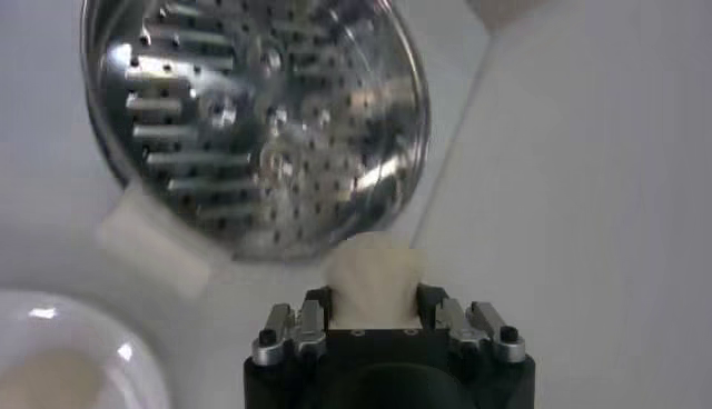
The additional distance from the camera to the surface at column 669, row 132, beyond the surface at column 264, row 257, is 11.5 cm.
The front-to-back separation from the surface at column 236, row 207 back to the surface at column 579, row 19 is 30.6 cm.
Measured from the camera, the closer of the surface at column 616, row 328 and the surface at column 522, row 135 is the surface at column 616, row 328.
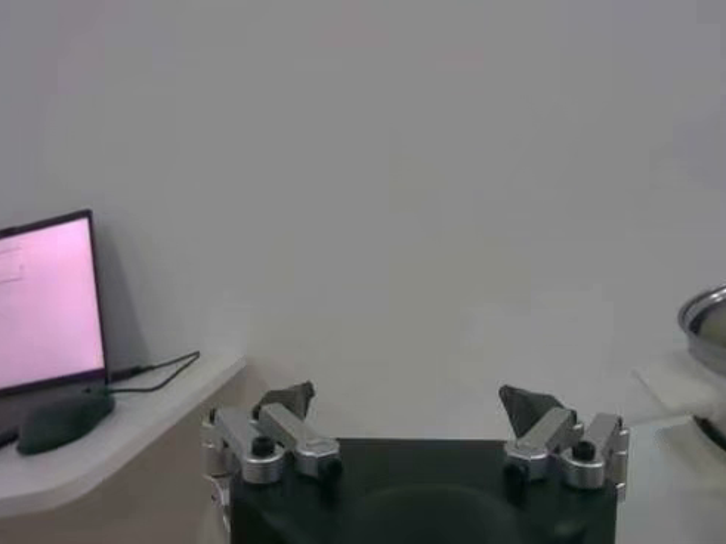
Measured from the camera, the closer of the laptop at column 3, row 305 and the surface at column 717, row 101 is the surface at column 717, row 101.
